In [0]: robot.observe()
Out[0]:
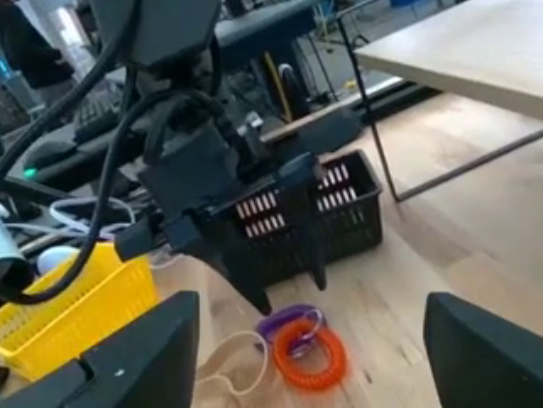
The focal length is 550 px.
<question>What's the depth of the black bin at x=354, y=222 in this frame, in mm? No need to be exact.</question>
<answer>456</answer>
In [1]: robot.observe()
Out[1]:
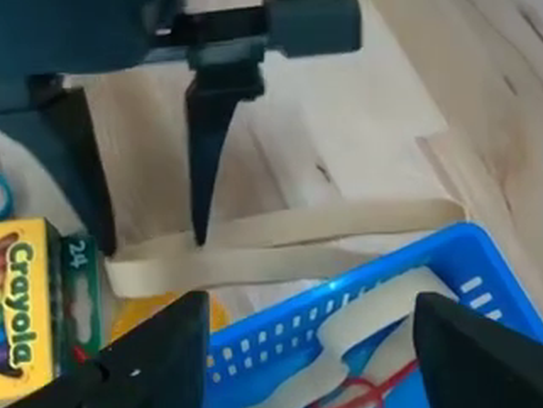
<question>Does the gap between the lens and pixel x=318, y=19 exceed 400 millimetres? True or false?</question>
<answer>false</answer>
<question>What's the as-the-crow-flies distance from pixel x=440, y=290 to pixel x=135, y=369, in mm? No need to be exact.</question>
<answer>179</answer>
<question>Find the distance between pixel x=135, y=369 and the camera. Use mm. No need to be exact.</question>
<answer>69</answer>
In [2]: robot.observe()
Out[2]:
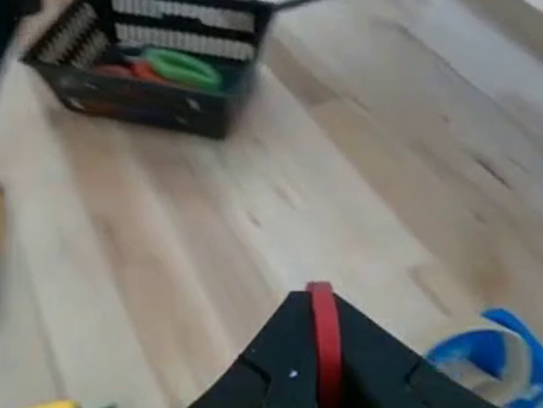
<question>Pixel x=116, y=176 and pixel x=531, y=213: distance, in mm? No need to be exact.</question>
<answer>275</answer>
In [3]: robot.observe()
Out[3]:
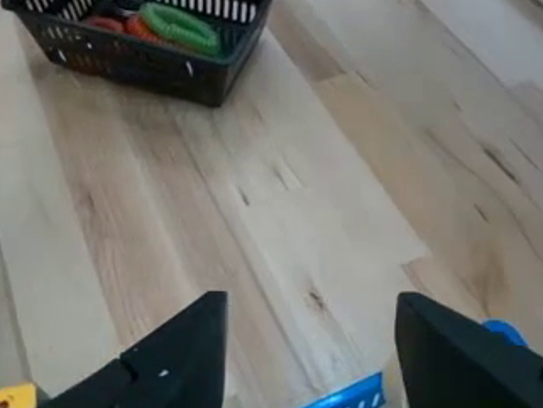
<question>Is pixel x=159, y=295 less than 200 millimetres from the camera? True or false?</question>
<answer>false</answer>
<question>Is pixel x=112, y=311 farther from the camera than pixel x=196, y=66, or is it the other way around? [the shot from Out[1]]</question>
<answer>pixel x=112, y=311</answer>
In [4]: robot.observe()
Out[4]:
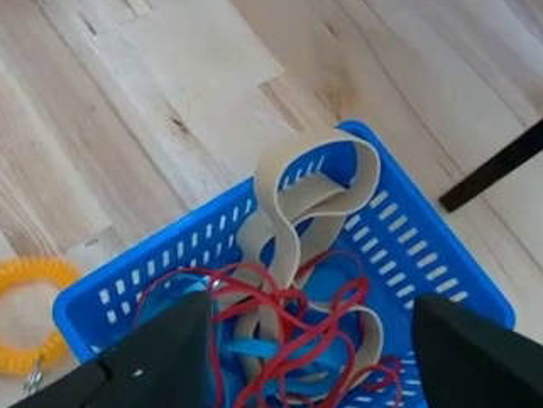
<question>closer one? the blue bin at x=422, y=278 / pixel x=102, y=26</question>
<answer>blue bin at x=422, y=278</answer>
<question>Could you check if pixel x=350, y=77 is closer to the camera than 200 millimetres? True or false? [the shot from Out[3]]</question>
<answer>false</answer>
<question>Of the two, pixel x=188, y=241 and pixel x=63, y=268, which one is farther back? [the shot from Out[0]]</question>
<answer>pixel x=63, y=268</answer>
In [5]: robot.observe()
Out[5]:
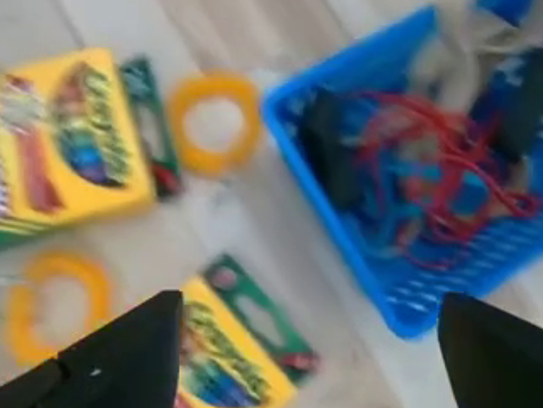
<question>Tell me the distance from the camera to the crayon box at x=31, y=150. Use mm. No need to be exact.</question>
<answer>232</answer>
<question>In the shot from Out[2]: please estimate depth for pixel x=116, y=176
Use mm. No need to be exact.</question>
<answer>374</answer>
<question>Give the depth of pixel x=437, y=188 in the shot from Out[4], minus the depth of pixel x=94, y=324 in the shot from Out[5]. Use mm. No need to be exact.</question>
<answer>67</answer>
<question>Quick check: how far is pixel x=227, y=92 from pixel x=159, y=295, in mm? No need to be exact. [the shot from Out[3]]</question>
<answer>145</answer>
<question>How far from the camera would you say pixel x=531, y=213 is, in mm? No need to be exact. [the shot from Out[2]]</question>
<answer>355</answer>
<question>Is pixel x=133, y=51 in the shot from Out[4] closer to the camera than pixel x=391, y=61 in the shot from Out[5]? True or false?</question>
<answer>false</answer>
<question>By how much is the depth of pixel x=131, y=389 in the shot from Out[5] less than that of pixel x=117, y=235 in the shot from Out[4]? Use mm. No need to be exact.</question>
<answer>185</answer>
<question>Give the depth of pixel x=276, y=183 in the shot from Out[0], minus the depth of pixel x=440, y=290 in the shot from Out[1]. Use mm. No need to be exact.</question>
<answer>118</answer>
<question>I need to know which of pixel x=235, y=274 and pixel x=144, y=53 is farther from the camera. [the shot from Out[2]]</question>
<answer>pixel x=144, y=53</answer>
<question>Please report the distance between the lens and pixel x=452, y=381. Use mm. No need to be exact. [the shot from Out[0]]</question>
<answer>92</answer>
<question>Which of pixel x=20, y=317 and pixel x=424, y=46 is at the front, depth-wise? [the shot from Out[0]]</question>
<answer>pixel x=424, y=46</answer>
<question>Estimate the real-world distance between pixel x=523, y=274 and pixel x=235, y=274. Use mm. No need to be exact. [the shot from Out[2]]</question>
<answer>169</answer>
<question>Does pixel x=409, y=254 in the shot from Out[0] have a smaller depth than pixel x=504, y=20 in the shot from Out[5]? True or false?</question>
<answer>false</answer>
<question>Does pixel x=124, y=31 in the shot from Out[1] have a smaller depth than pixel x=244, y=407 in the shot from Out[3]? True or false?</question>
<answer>true</answer>
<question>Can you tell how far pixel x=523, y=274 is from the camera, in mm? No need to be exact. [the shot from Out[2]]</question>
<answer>325</answer>
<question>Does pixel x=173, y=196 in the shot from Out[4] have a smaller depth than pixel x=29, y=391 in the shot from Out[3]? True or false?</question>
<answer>false</answer>
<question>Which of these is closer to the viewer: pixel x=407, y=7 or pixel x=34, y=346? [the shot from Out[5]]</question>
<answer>pixel x=34, y=346</answer>
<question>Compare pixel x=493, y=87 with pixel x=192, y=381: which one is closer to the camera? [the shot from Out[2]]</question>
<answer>pixel x=192, y=381</answer>
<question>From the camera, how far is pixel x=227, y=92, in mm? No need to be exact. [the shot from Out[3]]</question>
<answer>362</answer>
